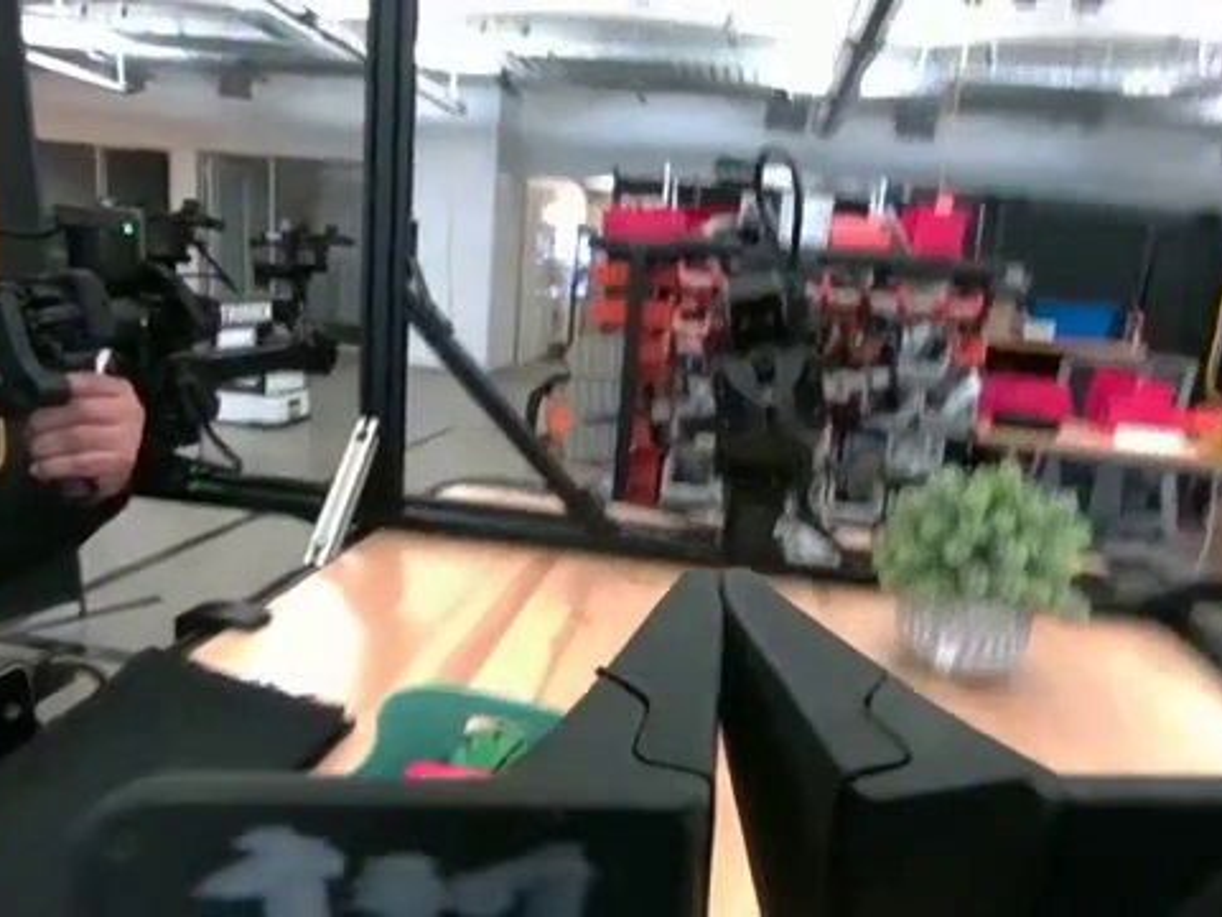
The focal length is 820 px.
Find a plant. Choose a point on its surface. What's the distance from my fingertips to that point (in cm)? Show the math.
Where the fingertips would meet: at (712, 601), depth ≈ 10.9 cm
Plant: at (981, 536), depth ≈ 53.7 cm
Forward = object depth − fingertip depth = 53.7 − 10.9 = 42.8 cm
Right of the fingertips ≈ 21.8 cm
Down from the fingertips ≈ 3.1 cm
Distance = √(forward² + right² + down²) = √(42.8² + 21.8² + 3.1²) = 48.1 cm
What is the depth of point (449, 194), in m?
4.691
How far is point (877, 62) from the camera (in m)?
4.191
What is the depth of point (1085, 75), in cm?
392.8
